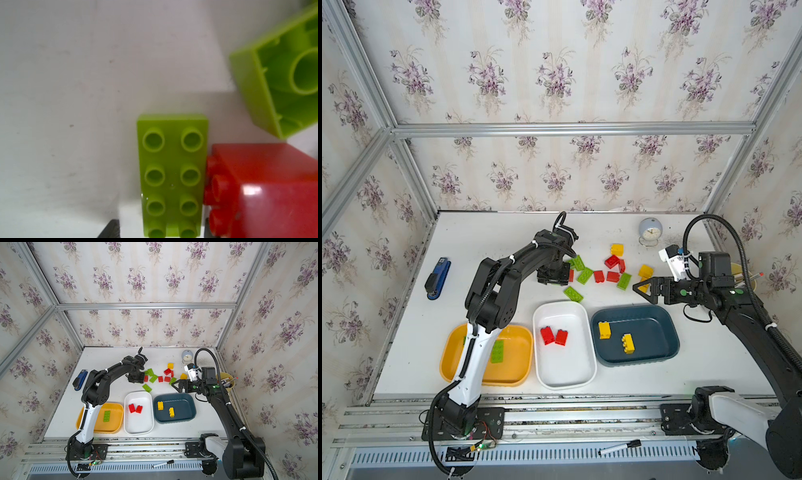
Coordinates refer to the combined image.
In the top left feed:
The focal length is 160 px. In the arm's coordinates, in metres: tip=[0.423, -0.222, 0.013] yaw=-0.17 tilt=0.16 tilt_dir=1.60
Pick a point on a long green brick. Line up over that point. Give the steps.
Long green brick: pixel (172, 173)
Going straight down, the gripper lands at: (163, 230)
Gap right in the picture ≈ 0.005 m
Gap up in the picture ≈ 0.038 m
Picture right, in the arm's axes = (cos(yaw), sin(yaw)) = (cos(-0.17), sin(-0.17)) = (0.986, -0.169)
Picture up, in the arm's axes = (-sin(yaw), cos(yaw)) = (0.169, 0.986)
Move = gap right × picture right + gap up × picture up = 0.005 × (0.986, -0.169) + 0.038 × (0.169, 0.986) = (0.011, 0.037) m
New position = tip + move = (0.423, -0.222) + (0.011, 0.037) = (0.434, -0.185) m
Length of the move = √(0.011² + 0.037²) = 0.039 m
Lined up before the move (within 0.02 m)? 0.039 ≥ 0.02, so no
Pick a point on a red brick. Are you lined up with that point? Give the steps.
Red brick: pixel (281, 198)
Going straight down, the gripper lands at: (163, 230)
Gap right in the picture ≈ 0.042 m
Gap up in the picture ≈ 0.041 m
Picture right, in the arm's axes = (cos(yaw), sin(yaw)) = (cos(-0.17), sin(-0.17)) = (0.986, -0.169)
Picture up, in the arm's axes = (-sin(yaw), cos(yaw)) = (0.169, 0.986)
Move = gap right × picture right + gap up × picture up = 0.042 × (0.986, -0.169) + 0.041 × (0.169, 0.986) = (0.048, 0.033) m
New position = tip + move = (0.423, -0.222) + (0.048, 0.033) = (0.471, -0.189) m
Length of the move = √(0.048² + 0.033²) = 0.058 m
Lined up (within 0.02 m)? 0.058 ≥ 0.02, so no
